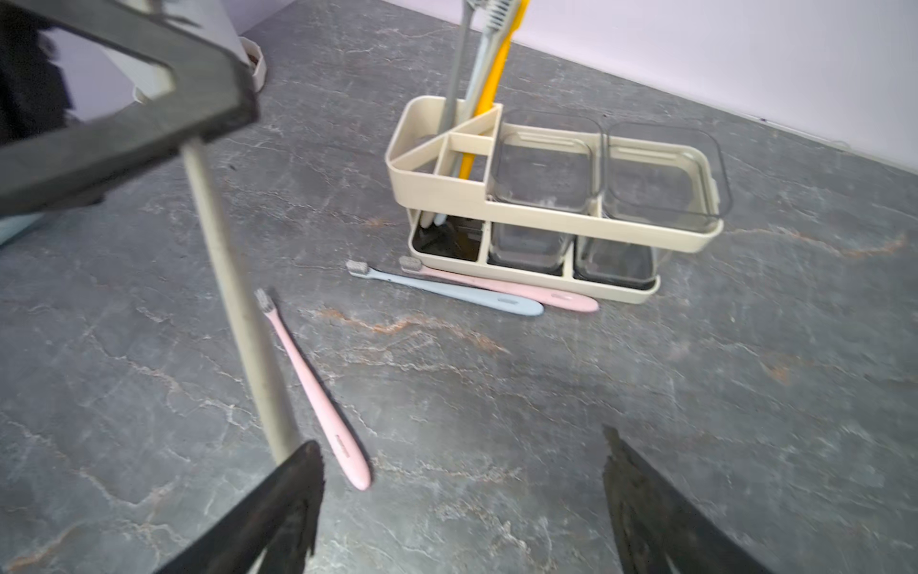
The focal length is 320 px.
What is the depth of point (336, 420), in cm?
24.8
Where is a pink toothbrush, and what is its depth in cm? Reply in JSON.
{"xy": [565, 300], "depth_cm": 28.8}
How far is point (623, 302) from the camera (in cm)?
29.4
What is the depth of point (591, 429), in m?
0.25
